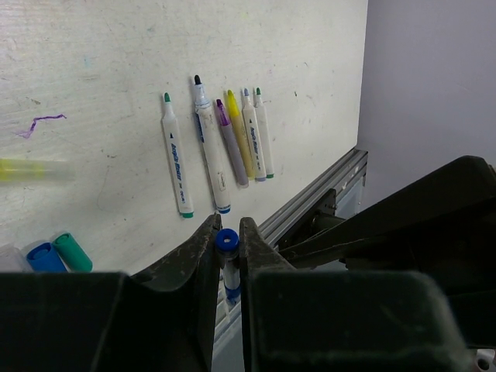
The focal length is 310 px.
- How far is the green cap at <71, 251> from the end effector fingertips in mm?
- 120 mm
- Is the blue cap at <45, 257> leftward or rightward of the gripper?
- left
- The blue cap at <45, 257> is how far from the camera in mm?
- 183 mm
